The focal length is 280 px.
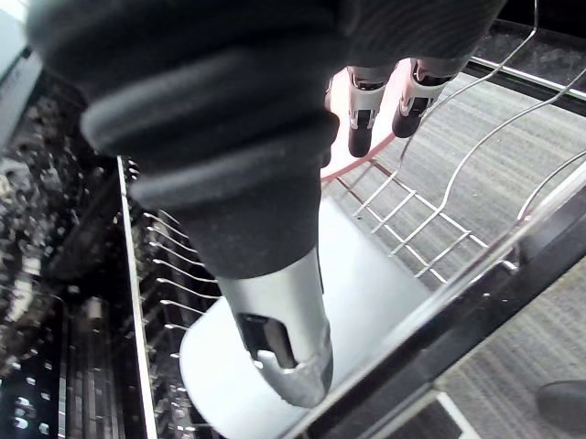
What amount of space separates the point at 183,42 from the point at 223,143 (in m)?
0.015

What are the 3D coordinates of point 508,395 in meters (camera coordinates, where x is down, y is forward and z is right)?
(0.278, 0.461, 0.373)

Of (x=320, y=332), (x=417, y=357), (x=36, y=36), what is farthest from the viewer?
(x=417, y=357)

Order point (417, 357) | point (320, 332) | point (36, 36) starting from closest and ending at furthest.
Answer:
point (36, 36) < point (320, 332) < point (417, 357)

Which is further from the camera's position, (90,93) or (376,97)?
(376,97)

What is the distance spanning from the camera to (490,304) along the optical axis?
124 mm

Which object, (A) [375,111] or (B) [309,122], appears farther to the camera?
(A) [375,111]

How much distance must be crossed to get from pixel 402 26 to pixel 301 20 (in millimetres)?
17

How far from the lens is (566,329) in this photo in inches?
19.00

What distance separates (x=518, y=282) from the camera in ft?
0.402

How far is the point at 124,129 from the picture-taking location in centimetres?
4.3

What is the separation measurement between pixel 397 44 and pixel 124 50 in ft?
0.146

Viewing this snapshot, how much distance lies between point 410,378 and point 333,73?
0.137 metres

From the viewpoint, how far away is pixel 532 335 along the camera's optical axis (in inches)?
19.73

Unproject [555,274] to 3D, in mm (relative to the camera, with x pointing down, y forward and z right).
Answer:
(20, 123, 120)

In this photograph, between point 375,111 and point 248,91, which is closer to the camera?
point 248,91

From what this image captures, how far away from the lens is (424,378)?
13.5 cm

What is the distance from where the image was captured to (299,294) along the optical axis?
62 millimetres

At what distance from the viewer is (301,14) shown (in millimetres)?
45

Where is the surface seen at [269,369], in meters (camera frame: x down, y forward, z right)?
(0.035, 0.070, -0.004)

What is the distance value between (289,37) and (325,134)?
1.7 centimetres

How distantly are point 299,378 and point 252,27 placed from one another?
0.245ft

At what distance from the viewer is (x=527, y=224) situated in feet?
0.386
